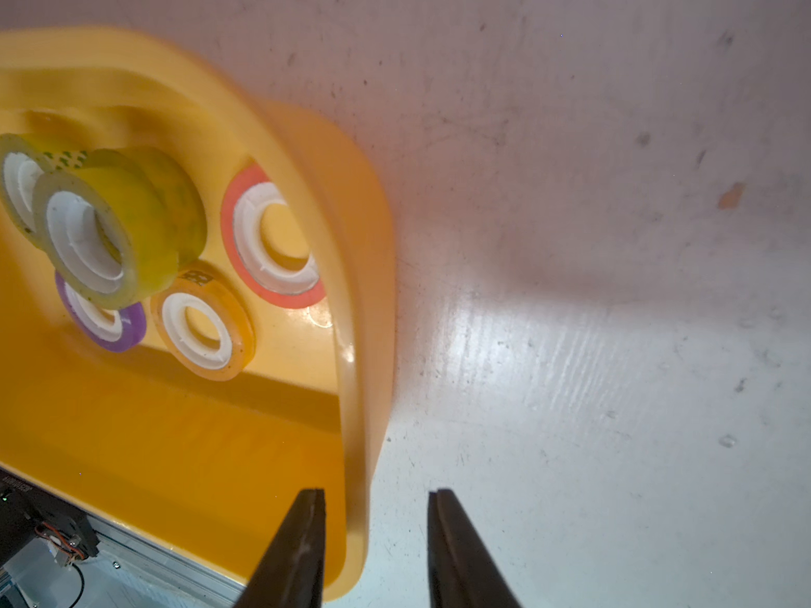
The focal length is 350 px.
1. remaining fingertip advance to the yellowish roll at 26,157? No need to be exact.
4 inches
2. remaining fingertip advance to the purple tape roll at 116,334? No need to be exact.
4 inches
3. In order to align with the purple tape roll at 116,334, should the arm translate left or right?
left
